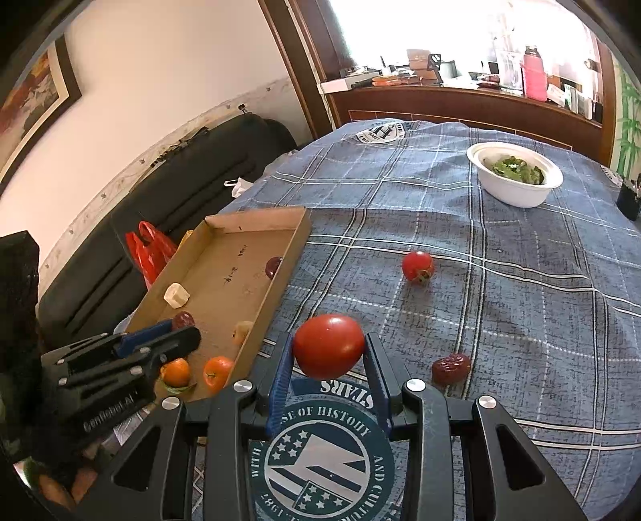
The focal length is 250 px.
| depth reading for the wooden sideboard (inches) | 25 |
| camera range to the red fruit at pixel (450, 370) (inches) | 6 |
